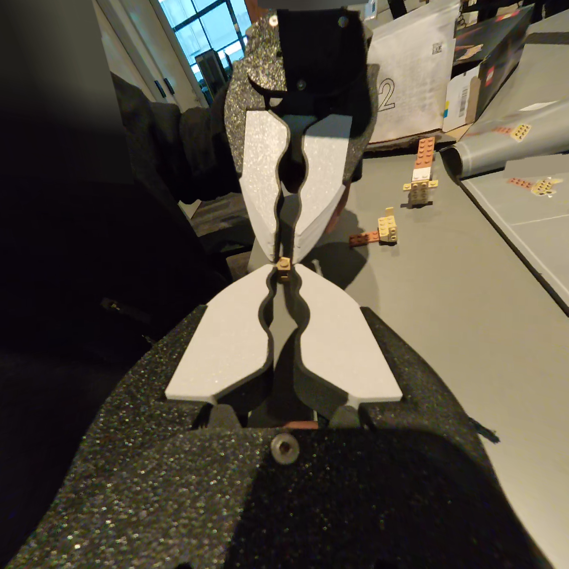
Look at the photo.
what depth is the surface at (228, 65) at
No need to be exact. 216 cm
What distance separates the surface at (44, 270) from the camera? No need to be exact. 16 cm
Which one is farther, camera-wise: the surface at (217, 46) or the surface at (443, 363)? the surface at (217, 46)
